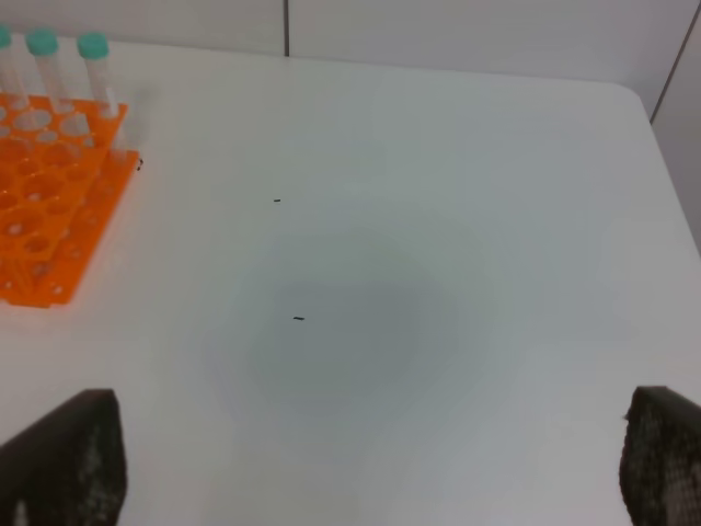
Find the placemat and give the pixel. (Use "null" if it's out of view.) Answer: null
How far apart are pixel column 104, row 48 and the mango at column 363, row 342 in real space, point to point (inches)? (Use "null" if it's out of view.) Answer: null
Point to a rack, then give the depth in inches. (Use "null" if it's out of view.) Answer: column 44, row 219, 17.5 in
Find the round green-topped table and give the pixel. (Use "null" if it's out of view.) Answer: null
